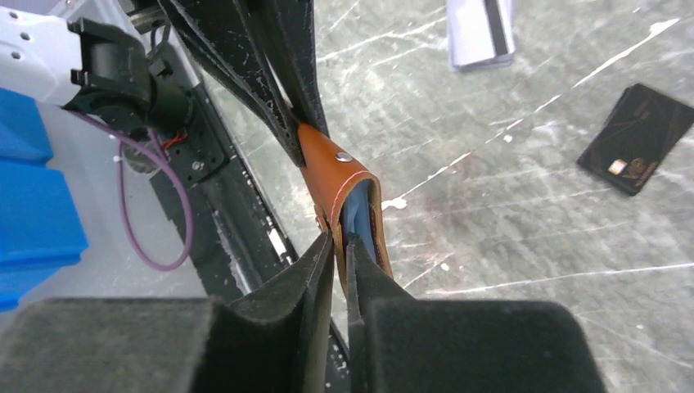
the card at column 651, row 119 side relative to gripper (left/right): right
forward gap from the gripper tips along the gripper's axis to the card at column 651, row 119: 6.8 inches
